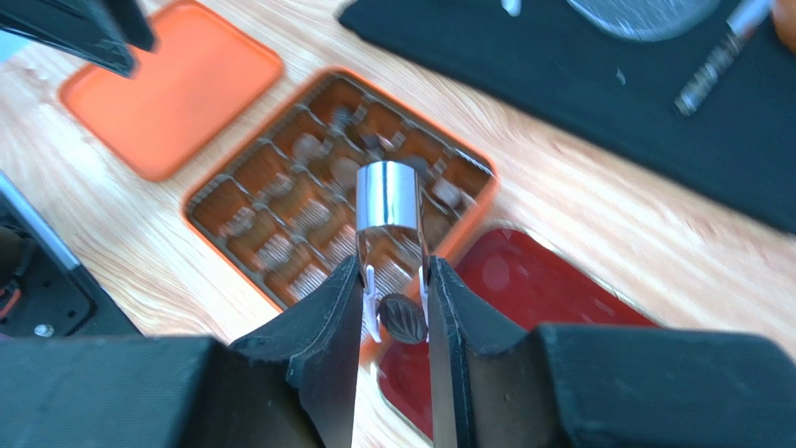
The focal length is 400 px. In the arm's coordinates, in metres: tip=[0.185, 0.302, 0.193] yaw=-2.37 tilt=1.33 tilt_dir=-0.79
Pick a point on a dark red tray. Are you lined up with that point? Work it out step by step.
Dark red tray: at (533, 290)
Spot straight below the gripper: (391, 268)
Error right in the picture ≈ 0.098 m
Error up in the picture ≈ 0.037 m (as if seen from straight overhead; perspective puts the point's pixel below the landing spot)
Picture right, in the arm's axes = (cos(yaw), sin(yaw)) = (cos(-2.37), sin(-2.37)) = (-0.717, -0.697)
Picture up, in the arm's axes = (-sin(yaw), cos(yaw)) = (0.697, -0.717)
Move = error right × picture right + error up × picture up = 0.098 × (-0.717, -0.697) + 0.037 × (0.697, -0.717) = (-0.044, -0.095) m
New position = tip + move = (0.185, 0.302) + (-0.044, -0.095) = (0.141, 0.207) m
Length of the move = √((-0.044)² + (-0.095)²) = 0.105 m
Lined up (within 0.02 m)? 0.105 ≥ 0.02, so no
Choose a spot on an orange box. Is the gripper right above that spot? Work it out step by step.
Orange box: at (199, 195)
Spot straight below the gripper: (391, 268)
Error right in the picture ≈ -0.160 m
Error up in the picture ≈ 0.105 m
Picture right, in the arm's axes = (cos(yaw), sin(yaw)) = (cos(-2.37), sin(-2.37)) = (-0.717, -0.697)
Picture up, in the arm's axes = (-sin(yaw), cos(yaw)) = (0.697, -0.717)
Move = error right × picture right + error up × picture up = -0.160 × (-0.717, -0.697) + 0.105 × (0.697, -0.717) = (0.188, 0.036) m
New position = tip + move = (0.185, 0.302) + (0.188, 0.036) = (0.373, 0.338) m
Length of the move = √(0.188² + 0.036²) = 0.191 m
Lined up (within 0.02 m)? 0.191 ≥ 0.02, so no
